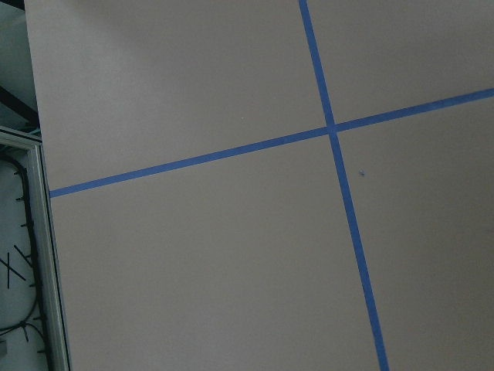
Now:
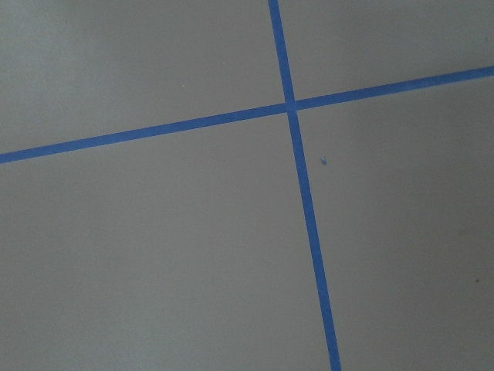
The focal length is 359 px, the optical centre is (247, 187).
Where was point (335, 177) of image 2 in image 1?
[372, 187]
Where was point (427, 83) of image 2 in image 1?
[449, 104]
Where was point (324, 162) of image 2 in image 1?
[362, 174]
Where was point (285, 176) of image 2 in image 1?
[329, 187]
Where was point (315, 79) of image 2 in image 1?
[351, 105]
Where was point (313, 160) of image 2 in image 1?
[353, 173]
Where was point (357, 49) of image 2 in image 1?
[386, 78]
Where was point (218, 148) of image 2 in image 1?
[271, 166]
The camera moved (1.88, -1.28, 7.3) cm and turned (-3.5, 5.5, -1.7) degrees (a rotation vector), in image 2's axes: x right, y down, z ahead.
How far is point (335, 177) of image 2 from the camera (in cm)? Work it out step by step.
Same point in image 1: (372, 187)
Lens distortion: small
With the camera's turn undone = (372, 187) rotated by (3.5, -5.5, 1.7) degrees = (335, 168)
Disparity in y = 168 - 177 = -9 px, too small to triangulate
Depth ≈ 36.4 cm
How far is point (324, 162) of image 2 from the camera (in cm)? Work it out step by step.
Same point in image 1: (362, 174)
Lens distortion: small
With the camera's turn undone = (362, 174) rotated by (3.5, -5.5, 1.7) degrees = (326, 155)
Disparity in y = 155 - 162 = -7 px, too small to triangulate
Depth ≈ 36.5 cm
